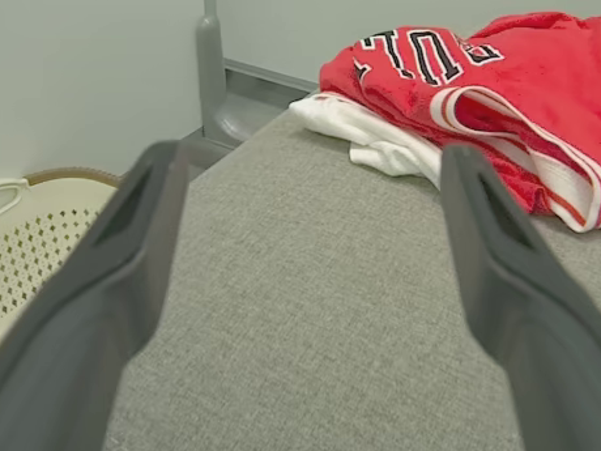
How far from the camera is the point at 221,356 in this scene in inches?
10.67

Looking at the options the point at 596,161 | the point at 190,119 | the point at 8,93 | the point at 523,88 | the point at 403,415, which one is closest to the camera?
the point at 403,415

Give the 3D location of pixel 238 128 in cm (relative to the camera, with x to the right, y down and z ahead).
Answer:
(-9.2, -14.7, 94.9)

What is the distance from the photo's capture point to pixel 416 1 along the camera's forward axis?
0.894m

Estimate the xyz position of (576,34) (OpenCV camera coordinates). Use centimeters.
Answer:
(18.2, -12.5, 40.5)

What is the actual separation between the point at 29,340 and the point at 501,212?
0.063m

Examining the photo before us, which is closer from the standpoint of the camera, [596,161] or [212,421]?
[212,421]

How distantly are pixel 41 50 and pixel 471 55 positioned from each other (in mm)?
463

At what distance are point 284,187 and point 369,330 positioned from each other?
10.7 centimetres

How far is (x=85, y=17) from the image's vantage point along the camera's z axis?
2.212ft

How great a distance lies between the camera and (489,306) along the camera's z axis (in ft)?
0.275

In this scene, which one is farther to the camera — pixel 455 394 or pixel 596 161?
pixel 596 161

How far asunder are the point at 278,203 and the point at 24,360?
27.3 cm

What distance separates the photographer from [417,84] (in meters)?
0.353

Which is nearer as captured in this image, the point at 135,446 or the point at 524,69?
the point at 135,446

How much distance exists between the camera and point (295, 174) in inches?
14.17

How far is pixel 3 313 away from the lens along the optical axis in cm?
69.4

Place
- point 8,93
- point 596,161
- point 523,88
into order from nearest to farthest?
point 596,161, point 523,88, point 8,93

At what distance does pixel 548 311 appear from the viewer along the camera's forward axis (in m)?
0.076

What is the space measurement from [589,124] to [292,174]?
0.163m

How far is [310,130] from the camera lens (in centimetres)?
39.4

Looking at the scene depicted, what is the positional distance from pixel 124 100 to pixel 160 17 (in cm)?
11.3

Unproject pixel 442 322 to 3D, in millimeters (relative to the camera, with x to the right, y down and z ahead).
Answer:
(60, 39, 276)
